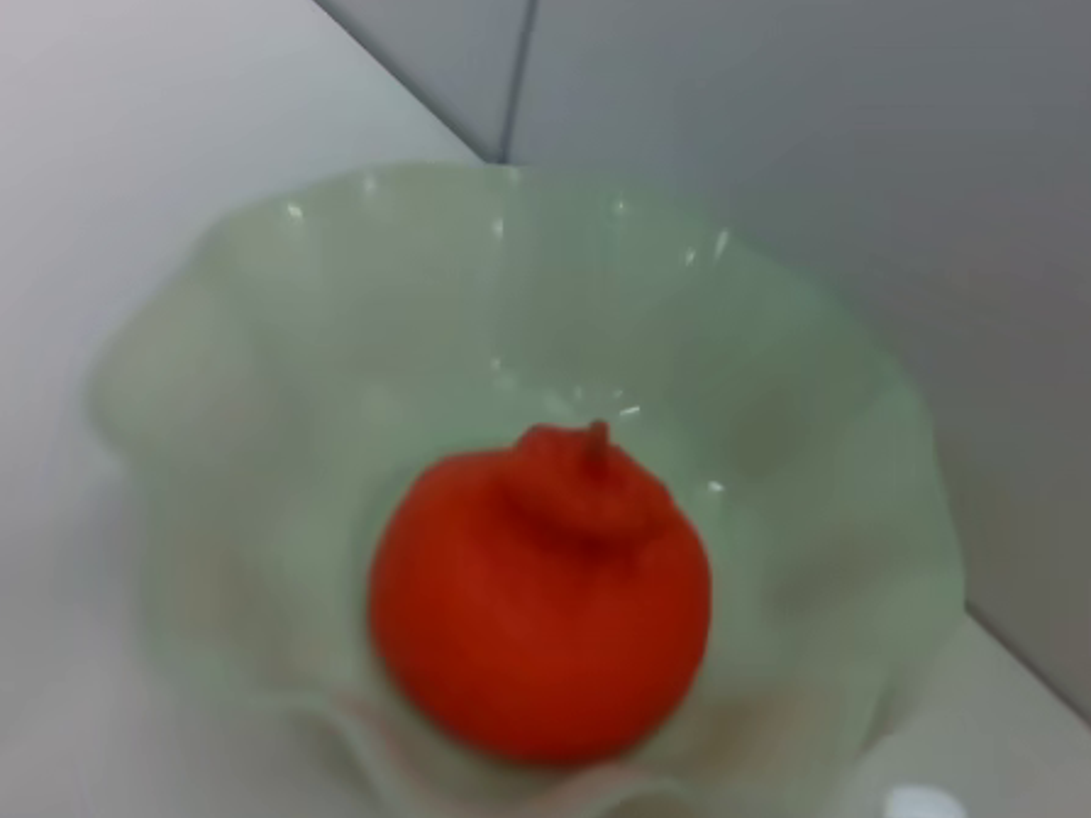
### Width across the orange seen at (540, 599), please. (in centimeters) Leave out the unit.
7.9

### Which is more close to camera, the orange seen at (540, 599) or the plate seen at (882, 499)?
orange

